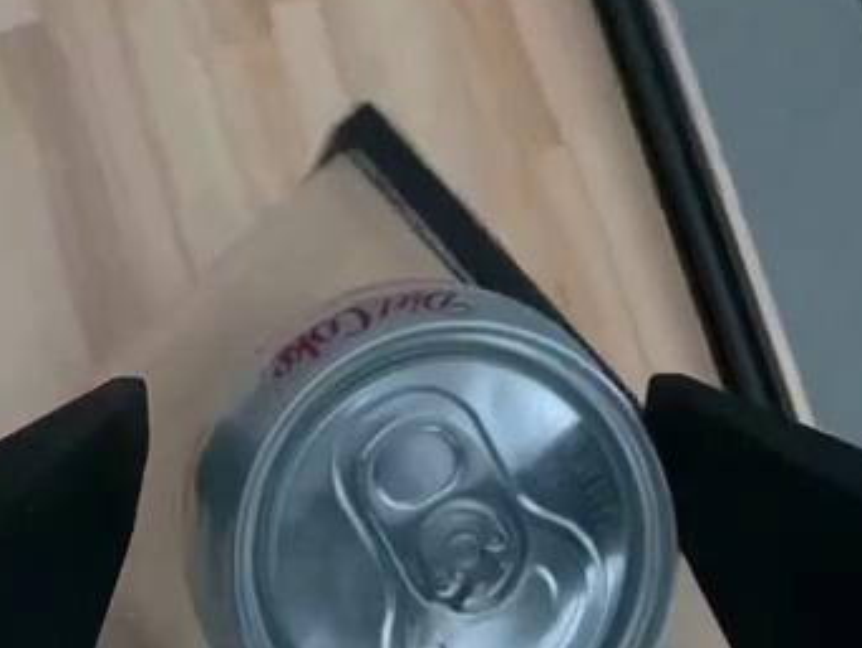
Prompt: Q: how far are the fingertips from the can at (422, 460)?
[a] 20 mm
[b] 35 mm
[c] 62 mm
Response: [a]

